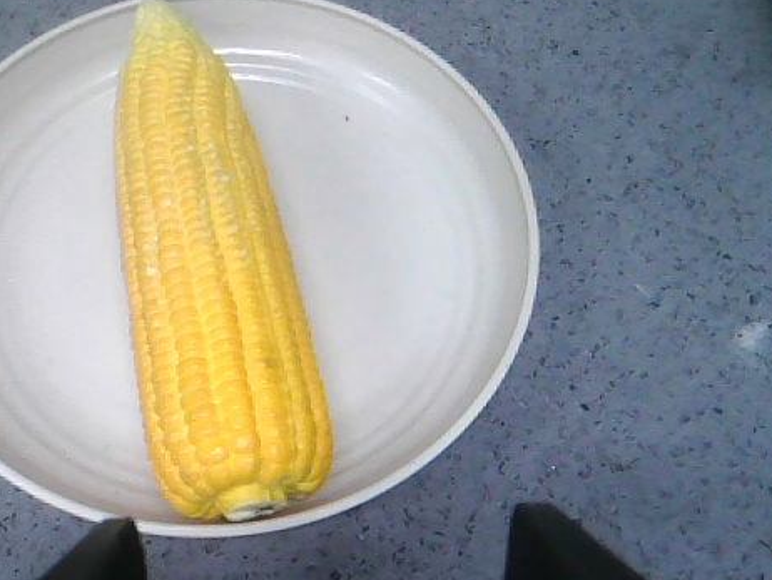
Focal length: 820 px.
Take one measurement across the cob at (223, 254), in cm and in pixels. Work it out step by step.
Actual span ≈ 4.6 cm
Edges: (126, 270), (286, 244)
Span in the image = √((286 − 126)² + (270 − 244)²) = 162 px
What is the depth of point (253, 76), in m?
0.302
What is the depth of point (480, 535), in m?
0.240
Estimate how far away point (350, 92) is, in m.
0.299
